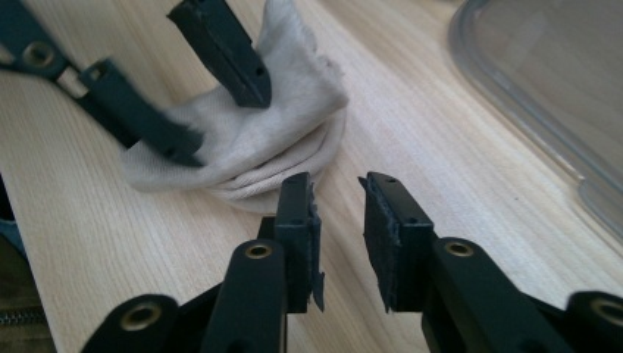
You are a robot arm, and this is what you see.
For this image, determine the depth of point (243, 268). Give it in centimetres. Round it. 6cm
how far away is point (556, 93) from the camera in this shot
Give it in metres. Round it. 0.15m
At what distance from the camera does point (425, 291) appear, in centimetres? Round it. 7cm
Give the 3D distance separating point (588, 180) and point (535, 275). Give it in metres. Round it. 0.05m
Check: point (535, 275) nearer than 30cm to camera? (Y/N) Y
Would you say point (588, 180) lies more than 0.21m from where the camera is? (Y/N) N
